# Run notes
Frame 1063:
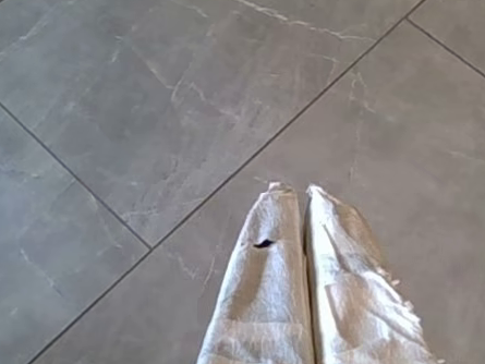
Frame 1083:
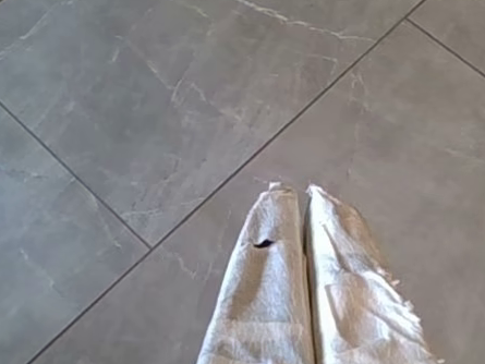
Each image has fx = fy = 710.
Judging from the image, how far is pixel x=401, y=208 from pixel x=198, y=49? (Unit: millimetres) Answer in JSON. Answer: {"estimate_mm": 298}
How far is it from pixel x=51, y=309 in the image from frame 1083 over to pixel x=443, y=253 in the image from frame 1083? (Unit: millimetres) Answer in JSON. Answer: {"estimate_mm": 403}
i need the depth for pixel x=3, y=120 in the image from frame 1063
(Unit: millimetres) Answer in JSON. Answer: {"estimate_mm": 799}
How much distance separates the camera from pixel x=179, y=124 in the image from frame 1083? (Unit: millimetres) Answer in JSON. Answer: {"estimate_mm": 795}
